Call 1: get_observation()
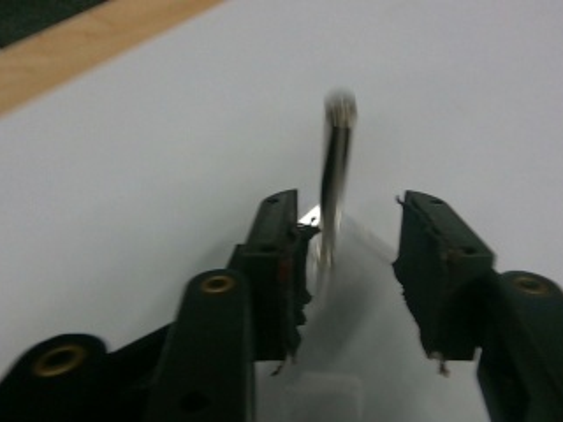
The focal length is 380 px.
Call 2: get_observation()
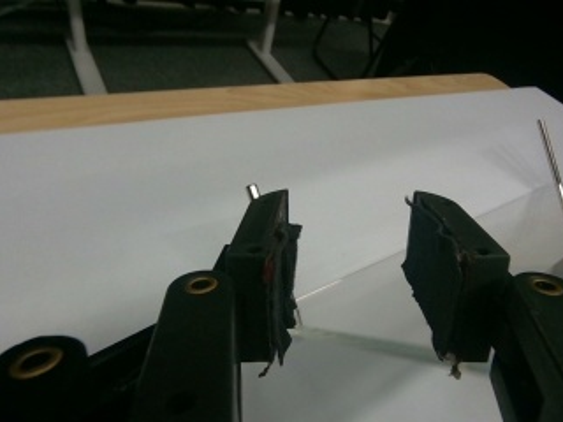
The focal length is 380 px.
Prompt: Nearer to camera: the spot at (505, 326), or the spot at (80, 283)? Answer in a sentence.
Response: Of the spot at (505, 326) and the spot at (80, 283), the shallower in depth is the spot at (505, 326).

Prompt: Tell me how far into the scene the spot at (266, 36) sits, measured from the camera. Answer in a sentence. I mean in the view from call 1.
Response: The spot at (266, 36) has a depth from the camera of 7.4 inches.

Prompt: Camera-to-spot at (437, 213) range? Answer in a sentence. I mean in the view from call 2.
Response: The z-distance from the camera to the spot at (437, 213) is 3.5 inches.

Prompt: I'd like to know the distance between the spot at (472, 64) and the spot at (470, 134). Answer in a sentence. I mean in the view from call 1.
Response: The spot at (472, 64) and the spot at (470, 134) are 1.7 inches apart.

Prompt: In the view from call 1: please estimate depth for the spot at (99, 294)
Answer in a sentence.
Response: The camera's distance to the spot at (99, 294) comes out to 5.1 inches.

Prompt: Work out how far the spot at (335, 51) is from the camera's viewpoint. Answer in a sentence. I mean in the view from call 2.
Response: From where the picture was taken, the spot at (335, 51) is about 83.3 inches away.

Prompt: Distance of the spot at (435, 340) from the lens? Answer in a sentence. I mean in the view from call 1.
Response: From where the picture was taken, the spot at (435, 340) is about 2.9 inches away.

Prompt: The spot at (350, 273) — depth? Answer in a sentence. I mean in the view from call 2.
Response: The distance from the camera to the spot at (350, 273) is 9.0 inches.

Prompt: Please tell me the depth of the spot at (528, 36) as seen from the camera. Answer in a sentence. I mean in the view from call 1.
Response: The spot at (528, 36) has a depth from the camera of 7.1 inches.

